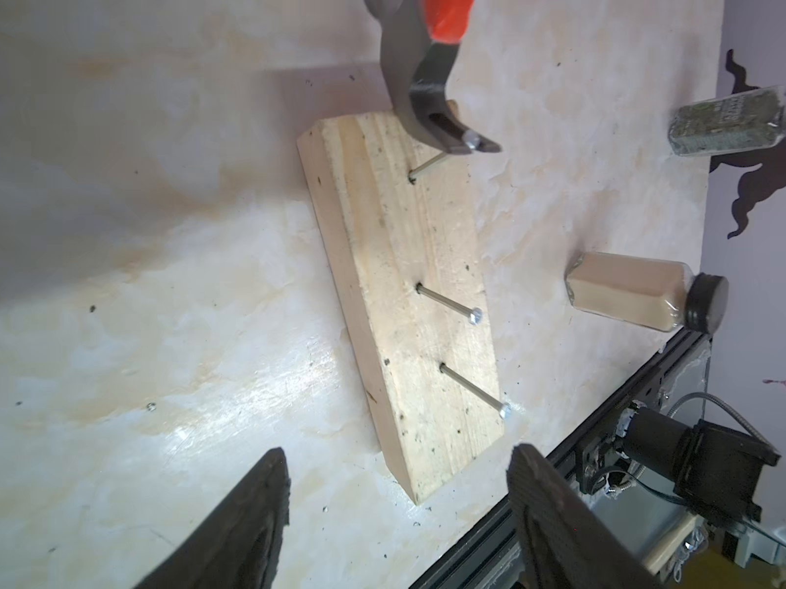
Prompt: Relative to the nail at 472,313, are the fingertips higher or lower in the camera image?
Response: Lower

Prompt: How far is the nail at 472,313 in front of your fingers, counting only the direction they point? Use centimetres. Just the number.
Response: 8.8

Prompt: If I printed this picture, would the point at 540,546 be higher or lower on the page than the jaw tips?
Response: Lower

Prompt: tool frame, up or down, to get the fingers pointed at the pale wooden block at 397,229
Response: up

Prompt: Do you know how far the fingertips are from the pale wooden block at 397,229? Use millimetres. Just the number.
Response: 103

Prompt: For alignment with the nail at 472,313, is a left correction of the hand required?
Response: No

